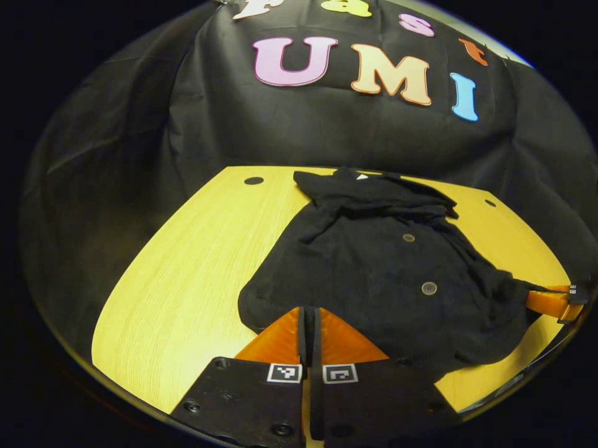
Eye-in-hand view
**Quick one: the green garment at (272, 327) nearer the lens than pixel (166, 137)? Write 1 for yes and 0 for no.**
not in view

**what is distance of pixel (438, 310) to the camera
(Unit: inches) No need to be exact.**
7 inches

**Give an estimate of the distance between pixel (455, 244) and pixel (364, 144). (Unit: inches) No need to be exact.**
20 inches

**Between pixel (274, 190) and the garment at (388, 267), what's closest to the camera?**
the garment at (388, 267)

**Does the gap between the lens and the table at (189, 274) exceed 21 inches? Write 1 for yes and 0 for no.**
0

